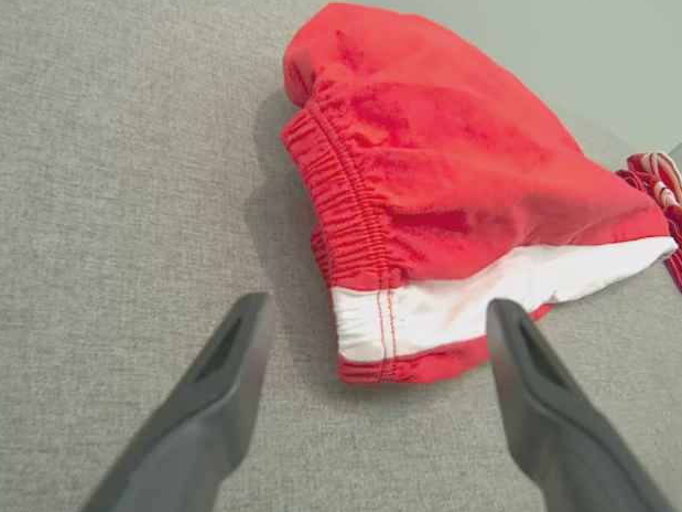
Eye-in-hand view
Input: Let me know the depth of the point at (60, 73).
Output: ~20.1 centimetres
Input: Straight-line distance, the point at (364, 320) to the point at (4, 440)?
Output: ~9.7 centimetres
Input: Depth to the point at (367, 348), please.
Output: ~15.9 centimetres
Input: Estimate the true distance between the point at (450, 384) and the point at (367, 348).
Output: ~6.2 centimetres
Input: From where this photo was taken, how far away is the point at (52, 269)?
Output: ~15.6 centimetres
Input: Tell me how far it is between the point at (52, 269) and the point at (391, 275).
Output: ~9.8 centimetres
